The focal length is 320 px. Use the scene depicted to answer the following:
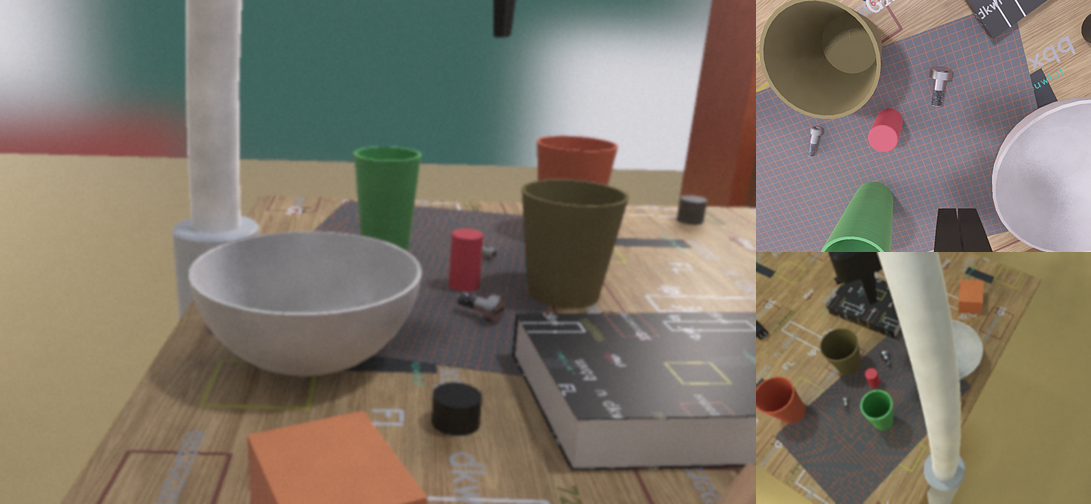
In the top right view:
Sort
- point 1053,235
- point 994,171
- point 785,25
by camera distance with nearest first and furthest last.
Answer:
point 785,25
point 994,171
point 1053,235

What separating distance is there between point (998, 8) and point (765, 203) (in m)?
0.355

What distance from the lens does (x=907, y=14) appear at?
1.047 feet

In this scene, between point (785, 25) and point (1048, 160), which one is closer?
point (785, 25)

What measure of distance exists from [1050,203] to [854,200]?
221 mm

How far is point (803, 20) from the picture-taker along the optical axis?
0.269 metres

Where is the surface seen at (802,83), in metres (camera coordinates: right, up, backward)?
(-0.105, 0.036, -0.280)

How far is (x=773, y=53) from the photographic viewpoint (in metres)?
0.253

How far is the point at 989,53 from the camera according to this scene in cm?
33.0

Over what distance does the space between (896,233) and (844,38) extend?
0.813 ft

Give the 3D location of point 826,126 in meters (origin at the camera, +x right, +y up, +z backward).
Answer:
(-0.110, 0.000, -0.365)

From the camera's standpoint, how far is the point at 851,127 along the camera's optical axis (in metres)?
0.365

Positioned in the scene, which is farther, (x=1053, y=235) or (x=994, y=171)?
(x=1053, y=235)

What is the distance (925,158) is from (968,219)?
10.08 inches

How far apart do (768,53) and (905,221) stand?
0.257 metres

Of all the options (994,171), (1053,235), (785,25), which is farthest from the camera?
(1053,235)

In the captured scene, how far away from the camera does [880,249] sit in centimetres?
29.0

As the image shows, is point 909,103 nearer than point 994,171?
No

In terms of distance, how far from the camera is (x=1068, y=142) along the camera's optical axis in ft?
1.177

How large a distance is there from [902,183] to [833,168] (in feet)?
0.279

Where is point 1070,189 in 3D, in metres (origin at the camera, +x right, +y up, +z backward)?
(0.170, -0.073, -0.375)

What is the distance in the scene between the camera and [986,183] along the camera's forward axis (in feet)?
1.265

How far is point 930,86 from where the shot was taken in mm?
345
